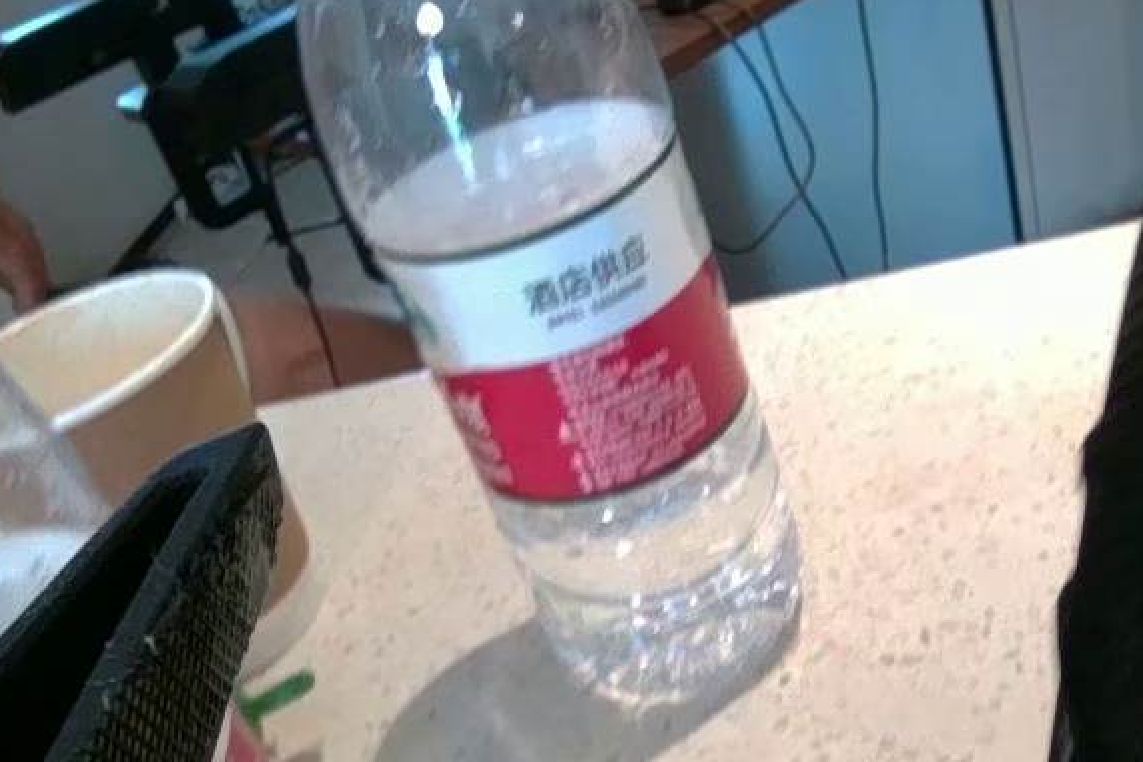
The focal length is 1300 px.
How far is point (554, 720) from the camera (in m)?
0.310
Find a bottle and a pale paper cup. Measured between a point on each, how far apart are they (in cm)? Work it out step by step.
Bottle: at (488, 97), depth ≈ 22.3 cm
Pale paper cup: at (141, 394), depth ≈ 30.2 cm
Offset in the image plane ≈ 10.0 cm
Depth offset = 30.2 - 22.3 = 7.9 cm
Total distance = sqrt(offset in the image plane^2 + depth offset^2) = sqrt(10.0^2 + 7.9^2) = 12.7 cm
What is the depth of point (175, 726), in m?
0.092
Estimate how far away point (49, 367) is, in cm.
34.7
